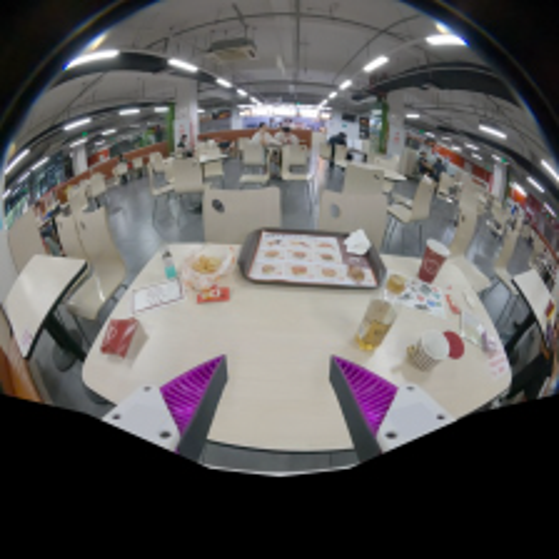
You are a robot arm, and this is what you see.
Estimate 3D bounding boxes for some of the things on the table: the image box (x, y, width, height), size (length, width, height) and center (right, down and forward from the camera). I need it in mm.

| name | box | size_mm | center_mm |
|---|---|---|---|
| small bottle | [354, 299, 43, 53] | [59, 21, 132] | [177, 98, 379] |

